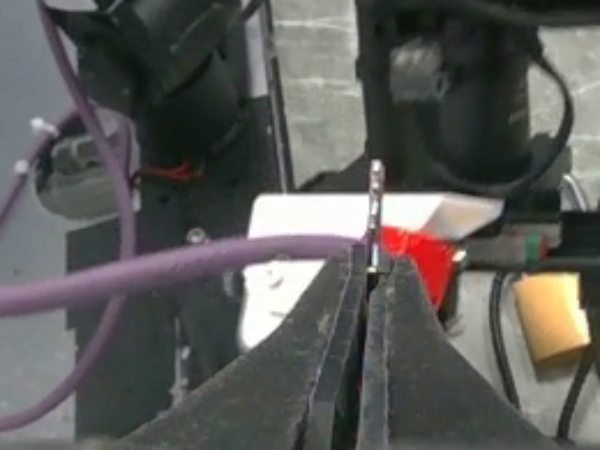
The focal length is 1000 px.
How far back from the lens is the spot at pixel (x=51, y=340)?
About 56.6 centimeters from the camera.
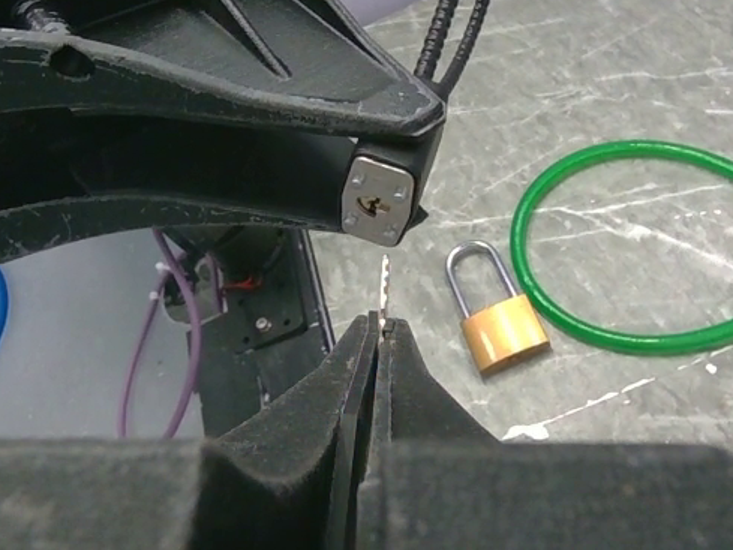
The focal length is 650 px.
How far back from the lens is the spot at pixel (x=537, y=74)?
About 61.7 centimeters from the camera.
